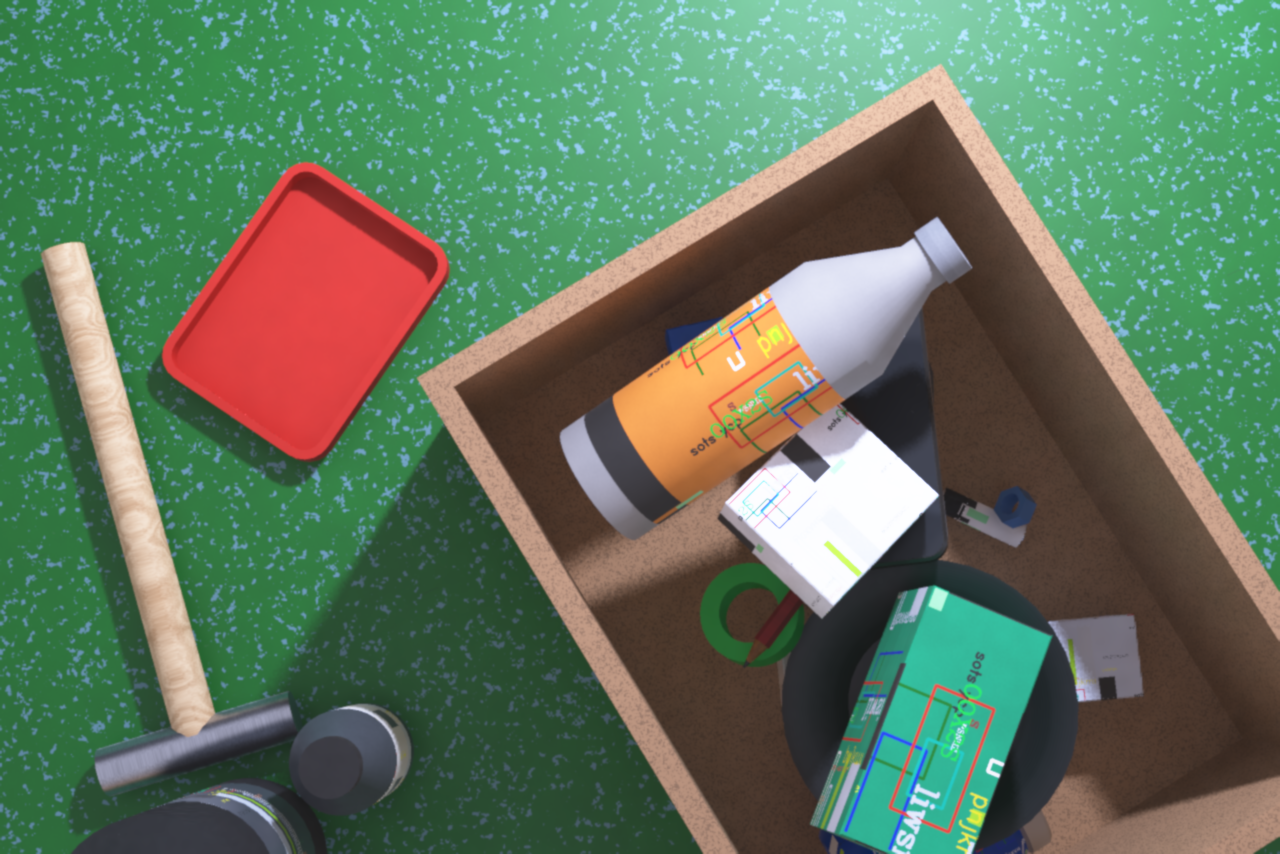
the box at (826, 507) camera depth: 37.7 in
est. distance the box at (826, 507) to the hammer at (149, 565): 15.1 in
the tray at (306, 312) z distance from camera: 44.0 in
